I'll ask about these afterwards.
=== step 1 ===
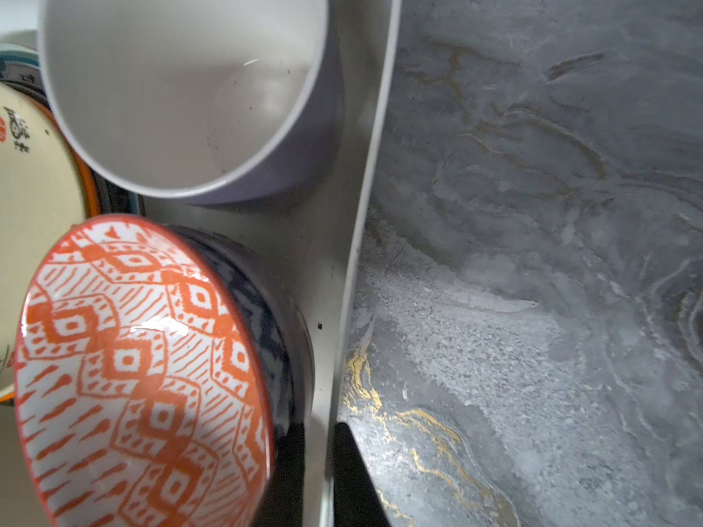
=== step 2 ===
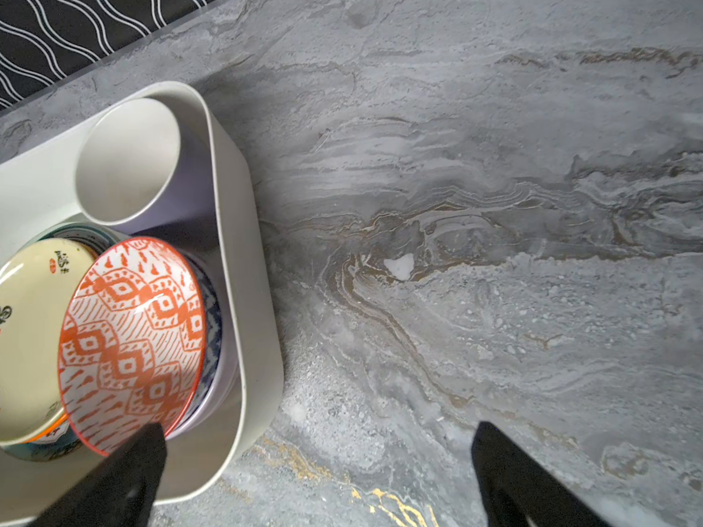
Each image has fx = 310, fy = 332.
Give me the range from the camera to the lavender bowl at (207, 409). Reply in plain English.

The depth is 19.8 cm.

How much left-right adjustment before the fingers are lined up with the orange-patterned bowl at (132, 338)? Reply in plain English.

Probably 13.4 cm to the left.

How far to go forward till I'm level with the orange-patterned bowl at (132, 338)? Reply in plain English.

Close to 12.3 cm.

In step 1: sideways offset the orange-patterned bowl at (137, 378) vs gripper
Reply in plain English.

It's 7.7 cm to the left.

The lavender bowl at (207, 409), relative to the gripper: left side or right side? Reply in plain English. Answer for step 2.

My answer: left.

